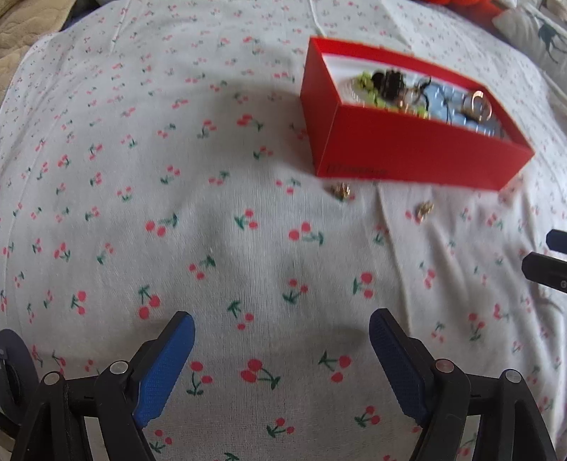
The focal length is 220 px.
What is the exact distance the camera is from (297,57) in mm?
214

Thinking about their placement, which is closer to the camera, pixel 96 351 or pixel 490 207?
pixel 96 351

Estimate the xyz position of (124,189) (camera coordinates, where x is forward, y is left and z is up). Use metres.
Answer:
(0.142, 0.102, 0.031)

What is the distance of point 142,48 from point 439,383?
403 millimetres

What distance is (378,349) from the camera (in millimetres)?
100

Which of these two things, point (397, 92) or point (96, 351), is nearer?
point (96, 351)

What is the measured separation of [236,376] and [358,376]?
58 mm

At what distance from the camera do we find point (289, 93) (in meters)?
0.19

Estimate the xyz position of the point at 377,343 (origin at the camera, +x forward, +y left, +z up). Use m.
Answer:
(0.102, -0.041, -0.046)

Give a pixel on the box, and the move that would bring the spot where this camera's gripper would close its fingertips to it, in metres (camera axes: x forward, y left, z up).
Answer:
[407, 152], offset (0.007, -0.074, 0.086)

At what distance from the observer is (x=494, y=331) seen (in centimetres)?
11.9

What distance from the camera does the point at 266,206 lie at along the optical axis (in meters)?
0.14

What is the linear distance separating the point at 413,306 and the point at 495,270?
0.280 ft

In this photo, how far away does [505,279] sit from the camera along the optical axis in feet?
0.45

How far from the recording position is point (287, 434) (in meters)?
0.09

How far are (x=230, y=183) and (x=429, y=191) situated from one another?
0.447 feet

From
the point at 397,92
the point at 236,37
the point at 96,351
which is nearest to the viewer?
the point at 96,351

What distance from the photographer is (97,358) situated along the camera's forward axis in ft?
0.34
